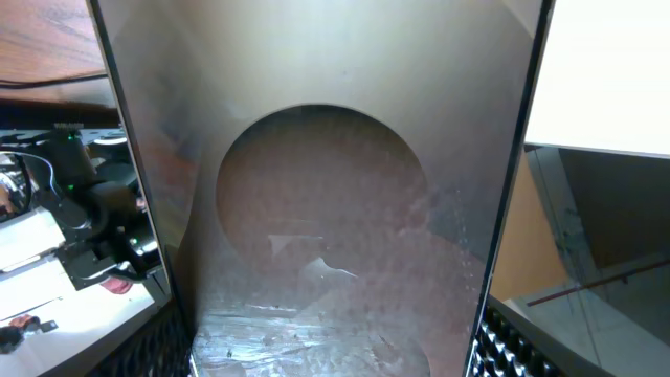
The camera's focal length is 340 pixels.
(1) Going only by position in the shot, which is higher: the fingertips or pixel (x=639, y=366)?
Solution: The fingertips are higher in the shot.
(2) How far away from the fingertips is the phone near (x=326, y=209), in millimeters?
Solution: I estimate 36 millimetres.
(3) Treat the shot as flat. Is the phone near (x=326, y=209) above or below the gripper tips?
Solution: The phone near (x=326, y=209) appears above the gripper tips in the shot.
